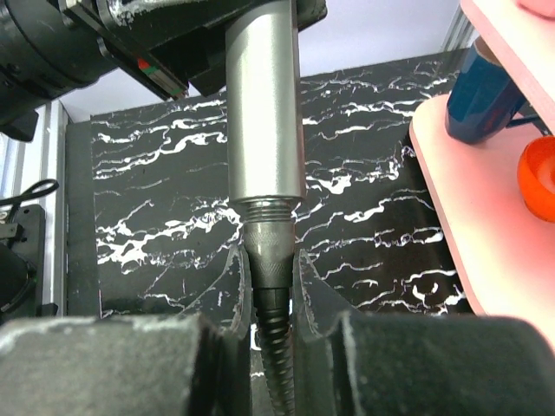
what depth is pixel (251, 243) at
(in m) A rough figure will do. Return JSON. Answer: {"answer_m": 0.13}
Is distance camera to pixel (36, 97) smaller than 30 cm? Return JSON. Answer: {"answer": true}
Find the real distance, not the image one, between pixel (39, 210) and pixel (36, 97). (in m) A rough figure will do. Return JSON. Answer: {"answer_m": 0.25}
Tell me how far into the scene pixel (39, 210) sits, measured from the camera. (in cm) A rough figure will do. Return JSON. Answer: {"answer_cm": 38}
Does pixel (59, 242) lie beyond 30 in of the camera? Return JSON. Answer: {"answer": false}
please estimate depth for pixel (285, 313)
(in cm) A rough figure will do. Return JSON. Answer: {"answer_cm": 13}
